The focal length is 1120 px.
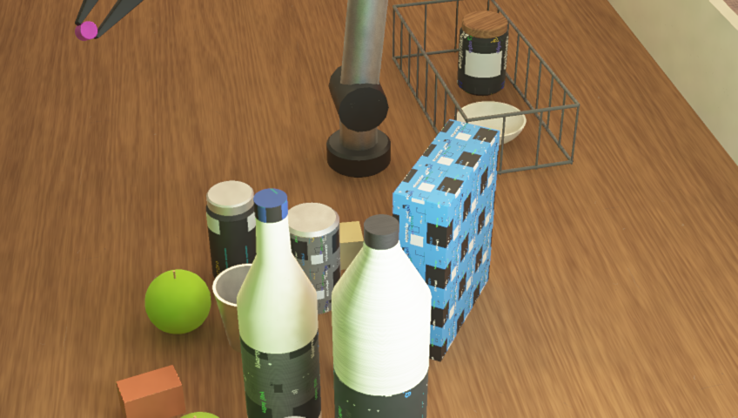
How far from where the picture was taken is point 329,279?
1293 millimetres

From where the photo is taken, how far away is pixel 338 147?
1.560 meters

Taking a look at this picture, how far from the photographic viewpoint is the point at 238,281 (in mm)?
1276

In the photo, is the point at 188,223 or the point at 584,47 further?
the point at 584,47

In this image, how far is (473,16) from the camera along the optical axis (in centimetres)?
171.7

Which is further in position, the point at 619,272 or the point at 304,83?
the point at 304,83

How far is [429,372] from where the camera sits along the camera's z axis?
4.071ft

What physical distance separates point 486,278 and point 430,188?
246 mm

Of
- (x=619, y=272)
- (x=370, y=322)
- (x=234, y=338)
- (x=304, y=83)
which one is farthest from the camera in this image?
(x=304, y=83)

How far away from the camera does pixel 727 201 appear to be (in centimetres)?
151.0

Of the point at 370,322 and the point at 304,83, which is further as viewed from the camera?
the point at 304,83

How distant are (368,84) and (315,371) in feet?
1.708

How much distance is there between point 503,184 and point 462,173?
0.377 metres

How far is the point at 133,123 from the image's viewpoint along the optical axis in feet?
5.524

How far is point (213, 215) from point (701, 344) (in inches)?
22.89

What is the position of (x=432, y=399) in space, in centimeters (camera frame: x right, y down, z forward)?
(6.9, 20.6, 120.7)

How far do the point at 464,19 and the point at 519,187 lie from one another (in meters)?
0.317

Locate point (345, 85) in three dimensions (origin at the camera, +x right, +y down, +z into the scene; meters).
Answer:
(-0.031, -0.165, 1.500)

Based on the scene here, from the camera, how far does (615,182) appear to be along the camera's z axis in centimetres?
154.9

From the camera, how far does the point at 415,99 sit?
173.9 cm

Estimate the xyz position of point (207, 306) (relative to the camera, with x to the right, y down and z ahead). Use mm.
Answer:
(-185, 112, 1277)

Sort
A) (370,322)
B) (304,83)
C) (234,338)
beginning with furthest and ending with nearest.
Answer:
1. (304,83)
2. (234,338)
3. (370,322)

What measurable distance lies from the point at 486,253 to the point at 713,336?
0.277m
